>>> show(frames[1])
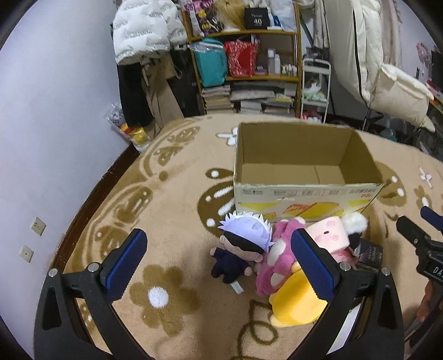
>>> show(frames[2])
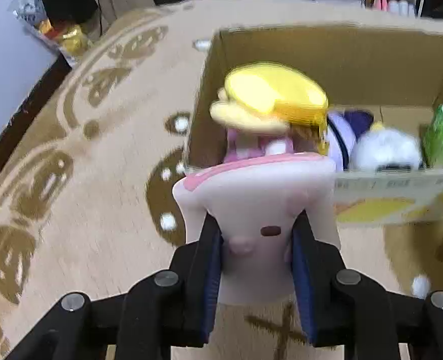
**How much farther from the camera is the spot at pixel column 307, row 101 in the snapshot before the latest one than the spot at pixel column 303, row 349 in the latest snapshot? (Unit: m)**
0.704

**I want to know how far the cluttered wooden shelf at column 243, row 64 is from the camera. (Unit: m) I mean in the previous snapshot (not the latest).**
0.892

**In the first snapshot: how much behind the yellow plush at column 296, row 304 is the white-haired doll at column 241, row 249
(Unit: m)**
0.083

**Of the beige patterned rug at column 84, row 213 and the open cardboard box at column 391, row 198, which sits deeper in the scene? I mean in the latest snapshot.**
beige patterned rug

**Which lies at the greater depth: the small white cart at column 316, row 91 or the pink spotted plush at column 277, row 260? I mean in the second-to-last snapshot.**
small white cart

